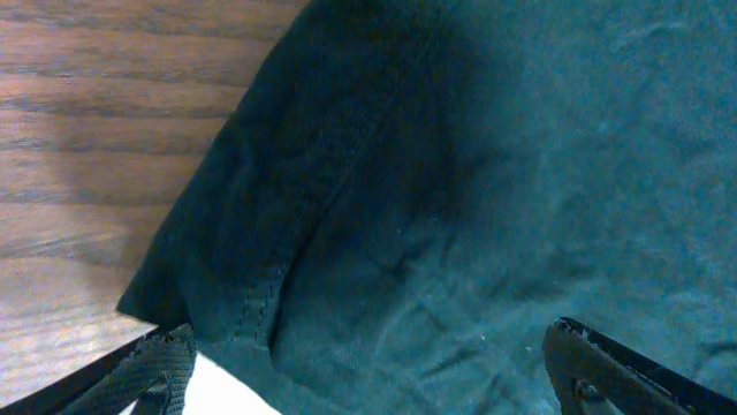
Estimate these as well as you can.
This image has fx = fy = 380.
Q: Describe the move, relative to the hand, that would put the fingertips at the dark fabric located at (462, 185).
A: 3.2 cm to the right / 2.2 cm up / 5.0 cm forward
